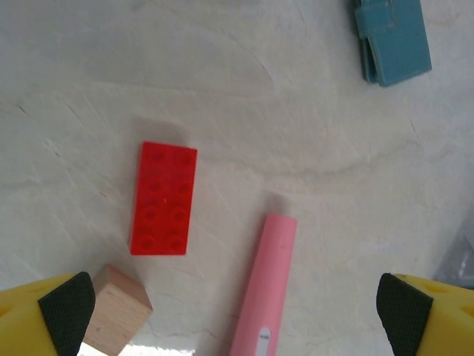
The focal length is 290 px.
> If the red brick at 164,199 stays put and the wallet at 396,41 is nudged sideways toward it, is the wallet at 396,41 nudged right or left?
Left.
> If the picture were rotated 90 degrees to the left, would the wallet at 396,41 sit above or below the block at 115,308?
Above.
> Say someone nudges the red brick at 164,199 straight away from the middle of the picture. Would it slide right or left?
Left.
> Going by the picture, should the block at 115,308 be shifted right or left to make it less off-centre?
Right.
